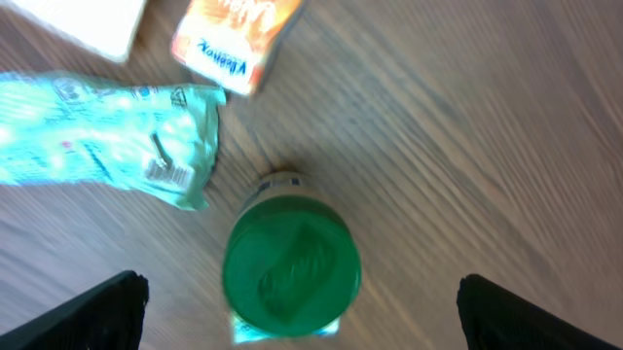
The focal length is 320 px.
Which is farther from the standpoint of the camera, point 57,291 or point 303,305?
point 57,291

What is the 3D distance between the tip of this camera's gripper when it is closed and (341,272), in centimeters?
5.3

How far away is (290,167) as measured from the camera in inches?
8.71

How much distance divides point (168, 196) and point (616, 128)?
32.9 cm

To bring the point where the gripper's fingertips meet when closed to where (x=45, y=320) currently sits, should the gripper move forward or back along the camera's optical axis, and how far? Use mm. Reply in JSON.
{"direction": "back", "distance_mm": 33}

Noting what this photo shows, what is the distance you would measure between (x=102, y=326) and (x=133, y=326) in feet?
0.047

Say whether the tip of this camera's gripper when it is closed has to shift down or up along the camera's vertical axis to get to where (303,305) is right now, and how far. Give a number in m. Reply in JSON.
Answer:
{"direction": "down", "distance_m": 0.026}

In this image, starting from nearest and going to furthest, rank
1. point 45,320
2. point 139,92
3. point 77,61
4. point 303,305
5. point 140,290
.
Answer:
1. point 45,320
2. point 140,290
3. point 303,305
4. point 139,92
5. point 77,61

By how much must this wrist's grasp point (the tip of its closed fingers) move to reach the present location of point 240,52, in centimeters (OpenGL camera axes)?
(-3.7, 10.1, -7.8)

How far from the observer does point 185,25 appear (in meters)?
0.170

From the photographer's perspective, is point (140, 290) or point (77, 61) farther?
point (77, 61)

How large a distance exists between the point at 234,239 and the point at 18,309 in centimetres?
20.3

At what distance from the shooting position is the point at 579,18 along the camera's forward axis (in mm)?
219

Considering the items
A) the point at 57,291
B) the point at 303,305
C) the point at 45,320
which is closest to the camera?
the point at 45,320

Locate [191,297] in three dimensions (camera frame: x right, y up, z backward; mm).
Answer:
(-88, -92, -235)

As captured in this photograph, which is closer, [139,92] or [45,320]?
[45,320]

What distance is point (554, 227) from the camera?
0.253m

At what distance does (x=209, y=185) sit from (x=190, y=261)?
59 mm

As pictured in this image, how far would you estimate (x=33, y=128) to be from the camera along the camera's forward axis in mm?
166

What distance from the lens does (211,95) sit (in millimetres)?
194

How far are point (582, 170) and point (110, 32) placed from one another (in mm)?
341

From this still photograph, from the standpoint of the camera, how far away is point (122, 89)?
17.1 cm

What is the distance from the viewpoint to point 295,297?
14.4 centimetres

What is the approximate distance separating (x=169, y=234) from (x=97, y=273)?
60 millimetres

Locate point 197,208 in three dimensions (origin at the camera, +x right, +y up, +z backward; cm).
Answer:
(-7.1, -2.2, -20.1)

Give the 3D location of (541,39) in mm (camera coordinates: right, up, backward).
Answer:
(164, 95, -220)

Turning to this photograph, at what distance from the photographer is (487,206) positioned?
0.798 feet
